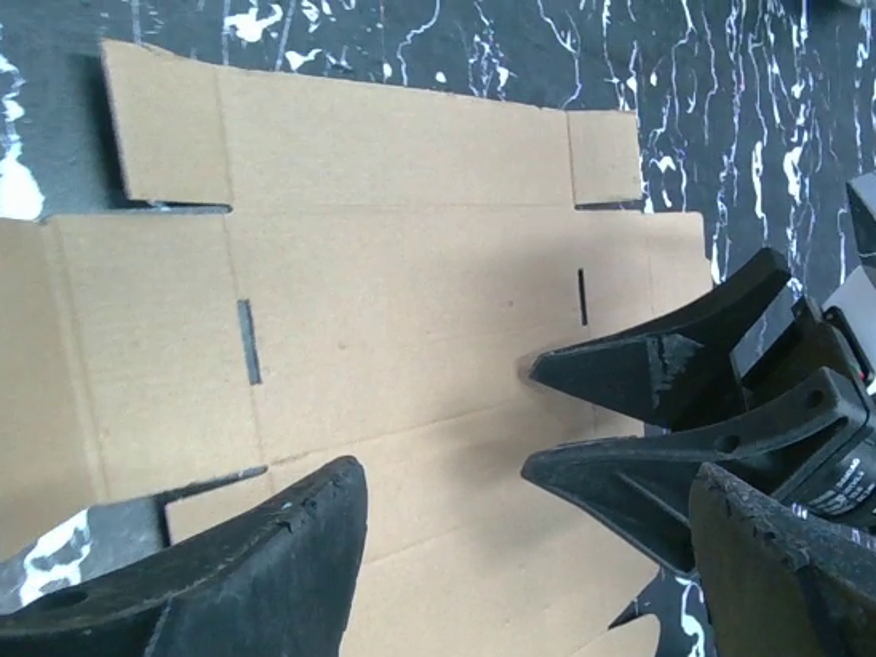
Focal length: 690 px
Query: The cardboard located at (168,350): still ahead of the fingertips after they advance 0.04 m in the direction they face? Yes or no?
Result: yes
Query: I'm aiming for the cardboard: left or right from here? Tell me briefly.
Result: I'm going with left.
